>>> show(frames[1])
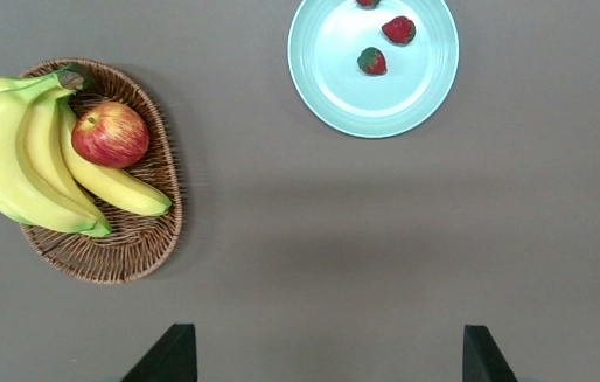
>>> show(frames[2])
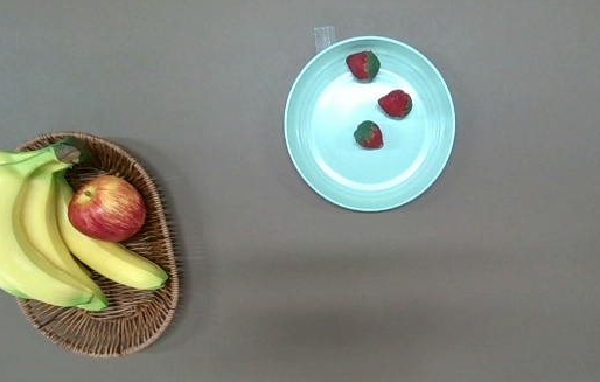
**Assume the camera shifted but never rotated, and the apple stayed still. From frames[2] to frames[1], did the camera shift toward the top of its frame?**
no

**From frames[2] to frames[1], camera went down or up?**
down

